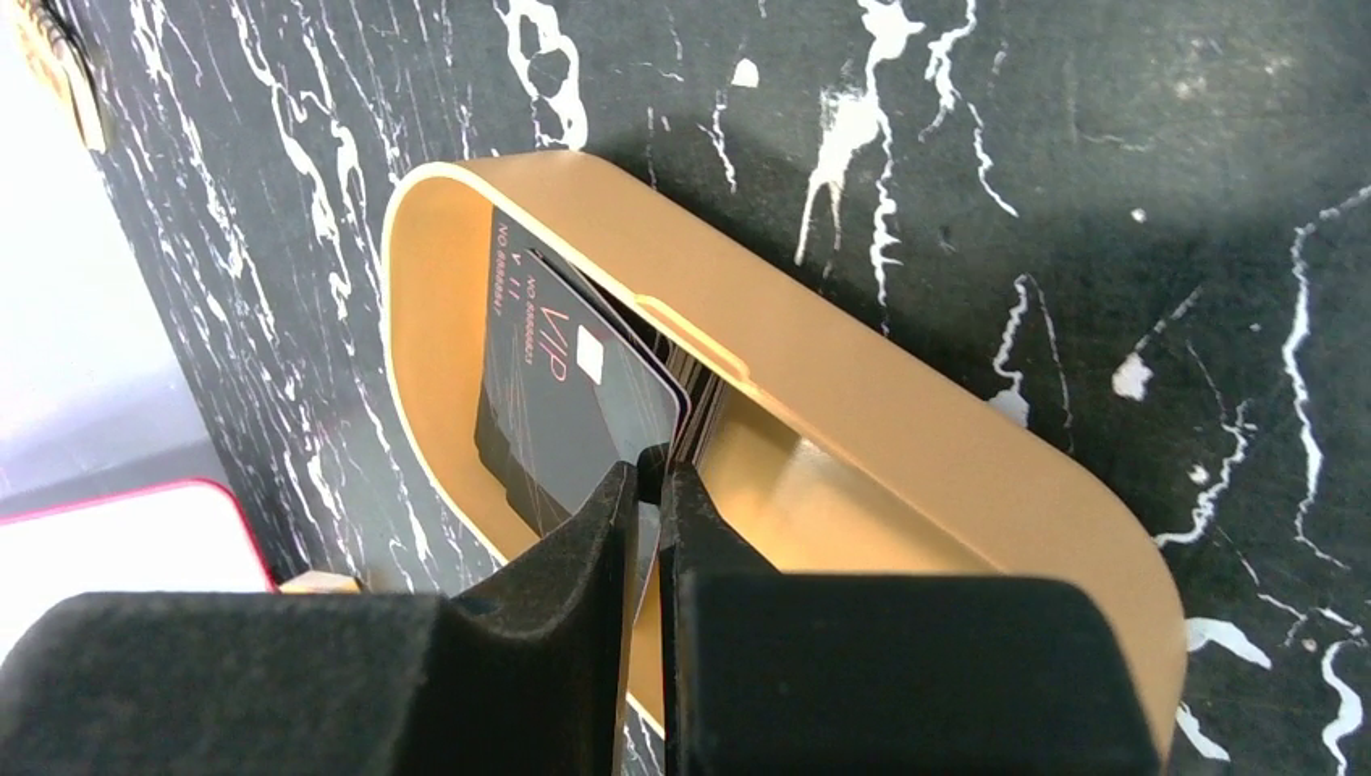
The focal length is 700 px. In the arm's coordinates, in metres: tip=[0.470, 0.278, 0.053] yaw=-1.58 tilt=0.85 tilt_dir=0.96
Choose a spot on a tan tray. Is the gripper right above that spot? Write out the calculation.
Tan tray: at (873, 476)
Spot straight below the gripper: (741, 427)
Gap right in the picture ≈ 0.054 m
Gap up in the picture ≈ 0.025 m, ignoring height (the point only appears below the landing spot because of the viewpoint)
Picture right, in the arm's axes = (cos(yaw), sin(yaw)) = (cos(-1.58), sin(-1.58)) = (-0.009, -1.000)
Picture up, in the arm's axes = (-sin(yaw), cos(yaw)) = (1.000, -0.009)
Move = gap right × picture right + gap up × picture up = 0.054 × (-0.009, -1.000) + 0.025 × (1.000, -0.009) = (0.025, -0.054) m
Goal = tip + move = (0.470, 0.278) + (0.025, -0.054) = (0.495, 0.224) m
Length of the move = √(0.025² + (-0.054)²) = 0.060 m
Lined up (within 0.02 m)? 0.060 ≥ 0.02, so no
